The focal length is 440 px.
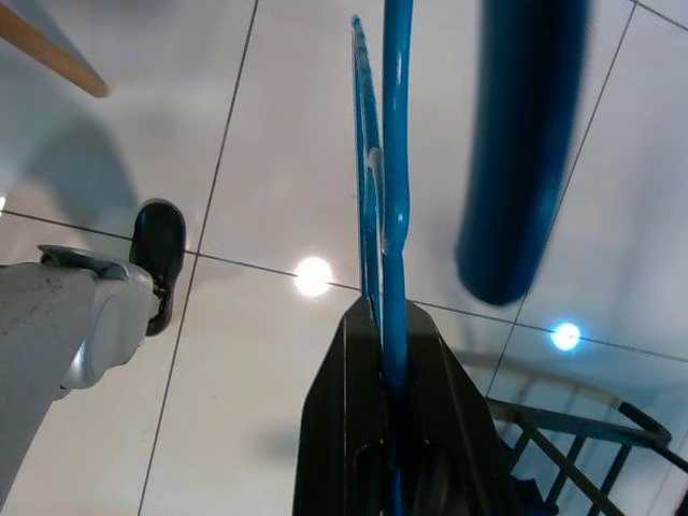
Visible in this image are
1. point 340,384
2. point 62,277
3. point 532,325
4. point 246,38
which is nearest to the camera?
point 340,384

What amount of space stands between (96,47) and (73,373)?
0.440 metres

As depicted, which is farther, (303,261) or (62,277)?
(303,261)

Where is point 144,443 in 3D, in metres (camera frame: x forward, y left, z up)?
(0.675, 0.316, -0.300)

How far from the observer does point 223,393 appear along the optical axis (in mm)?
683

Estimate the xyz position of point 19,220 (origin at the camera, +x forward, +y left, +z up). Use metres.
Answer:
(0.574, 0.434, 0.041)

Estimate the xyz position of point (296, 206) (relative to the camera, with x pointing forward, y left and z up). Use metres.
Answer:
(0.638, 0.073, 0.066)

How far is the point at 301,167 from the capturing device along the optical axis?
62.5 centimetres

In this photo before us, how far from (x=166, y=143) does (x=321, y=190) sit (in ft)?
0.731

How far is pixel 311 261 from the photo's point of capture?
662 millimetres

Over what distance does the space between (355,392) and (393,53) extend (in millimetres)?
57

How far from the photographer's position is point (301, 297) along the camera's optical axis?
672 millimetres

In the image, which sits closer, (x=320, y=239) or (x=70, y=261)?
(x=70, y=261)

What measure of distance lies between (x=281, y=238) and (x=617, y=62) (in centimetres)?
57.2

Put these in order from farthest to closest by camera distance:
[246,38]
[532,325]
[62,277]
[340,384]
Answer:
[532,325], [246,38], [62,277], [340,384]

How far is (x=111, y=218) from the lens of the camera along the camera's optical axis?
23.51 inches

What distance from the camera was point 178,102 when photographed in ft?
1.899

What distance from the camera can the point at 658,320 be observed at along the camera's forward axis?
2.760ft

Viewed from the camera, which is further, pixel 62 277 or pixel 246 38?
pixel 246 38

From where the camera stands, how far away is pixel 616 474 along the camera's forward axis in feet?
2.597

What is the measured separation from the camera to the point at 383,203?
0.240 ft

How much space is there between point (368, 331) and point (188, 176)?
0.580 m

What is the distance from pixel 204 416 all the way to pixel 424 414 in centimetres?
70.3
